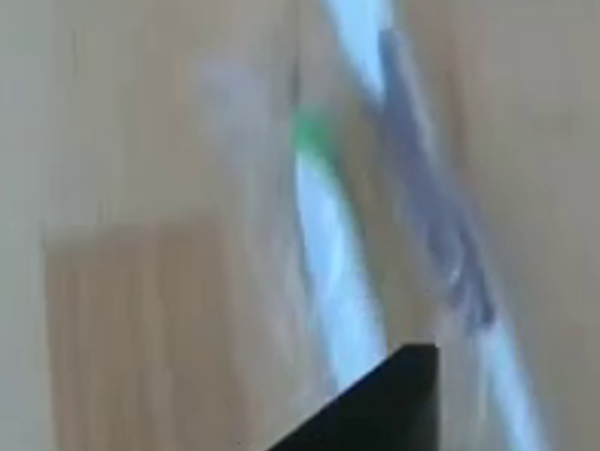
the spot at pixel (494, 217) camera distance ... 192 mm
viewer distance to the spot at pixel (53, 230) ... 215 mm
depth of the spot at pixel (114, 105) ... 217 mm
the spot at pixel (494, 217) to the spot at pixel (4, 248) dist ... 101 mm
distance camera to the spot at pixel (236, 412) ... 199 mm
the spot at pixel (53, 230) ↔ the spot at pixel (10, 123) distance ... 25 mm
the spot at pixel (114, 105) to the spot at pixel (336, 35) dist ... 49 mm
camera range to the spot at pixel (336, 35) ... 207 mm
